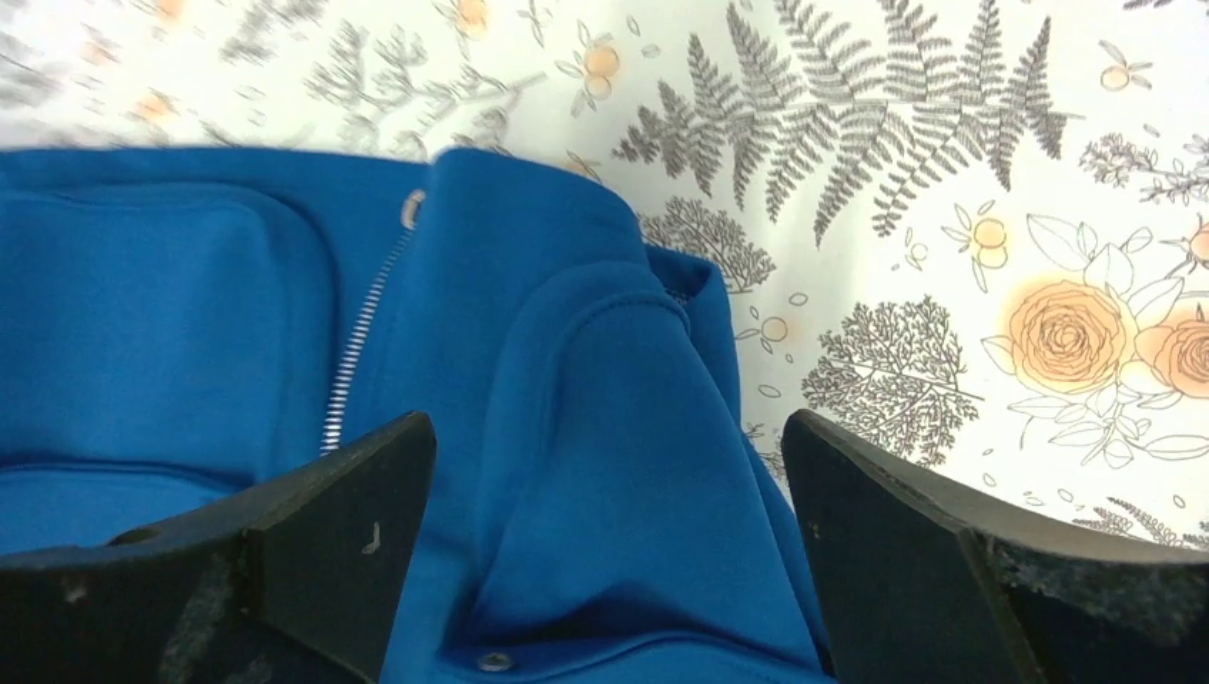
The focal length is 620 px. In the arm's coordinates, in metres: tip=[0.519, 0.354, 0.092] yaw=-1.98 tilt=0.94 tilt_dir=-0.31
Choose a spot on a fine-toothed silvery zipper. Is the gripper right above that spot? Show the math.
Fine-toothed silvery zipper: at (338, 402)
Going straight down, the gripper lands at: (629, 415)
Error right in the image ~ -0.114 m
Error up in the image ~ 0.005 m
Image right, in the arm's axes = (cos(yaw), sin(yaw)) = (cos(-1.98), sin(-1.98)) = (-0.398, -0.917)
Image up, in the arm's axes = (-sin(yaw), cos(yaw)) = (0.917, -0.398)
Move = error right * image right + error up * image up = -0.114 * (-0.398, -0.917) + 0.005 * (0.917, -0.398) = (0.050, 0.103) m
Goal = tip + move = (0.519, 0.354) + (0.050, 0.103) = (0.569, 0.457) m
Length of the move = sqrt(0.050**2 + 0.103**2) = 0.114 m
Lined up (within 0.02 m)? 0.114 >= 0.02, so no
